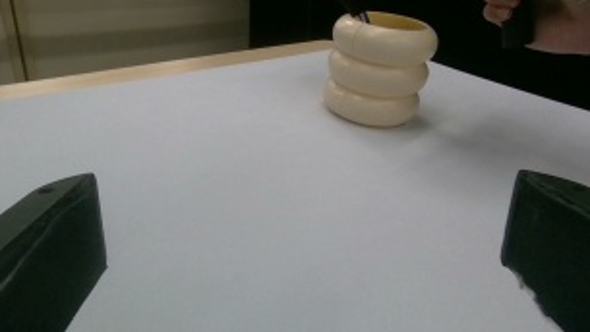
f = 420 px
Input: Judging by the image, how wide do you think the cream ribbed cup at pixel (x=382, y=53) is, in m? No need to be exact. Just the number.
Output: 0.10
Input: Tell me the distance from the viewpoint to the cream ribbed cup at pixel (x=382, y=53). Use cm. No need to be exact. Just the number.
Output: 38
